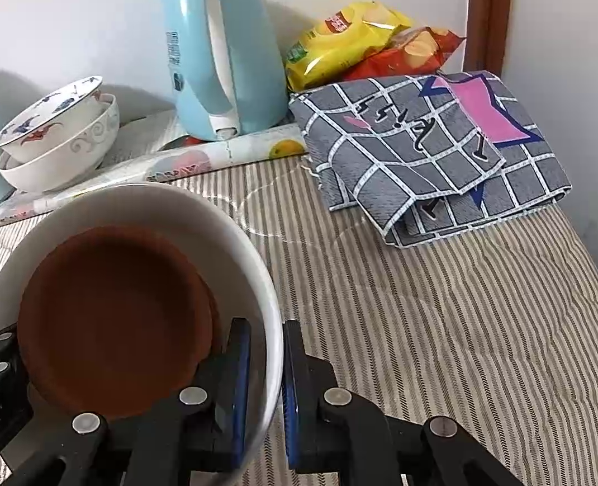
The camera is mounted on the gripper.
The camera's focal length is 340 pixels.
Relative to the camera, the surface at column 66, row 134 sits at a depth of 12.9 inches.
From the lens, the surface at column 51, row 232 is about 4.4 inches away.
Measured point to point, the surface at column 189, row 362 and the surface at column 66, row 134 are 14.5 inches apart.
Judging by eye, the surface at column 228, row 133 is 14.3 inches from the camera.
Between the surface at column 488, row 159 and the surface at column 179, row 151, the greater distance from the camera belongs to the surface at column 179, row 151.
The range from the camera to the surface at column 189, row 362 is 4.1 inches.
